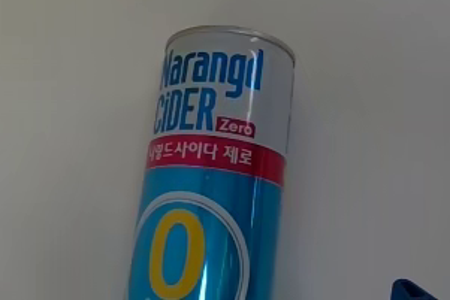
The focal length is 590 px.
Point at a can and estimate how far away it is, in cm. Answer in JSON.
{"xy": [198, 297], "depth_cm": 18.7}
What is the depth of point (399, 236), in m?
0.226
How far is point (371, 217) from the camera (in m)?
0.231
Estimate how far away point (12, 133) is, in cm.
27.7
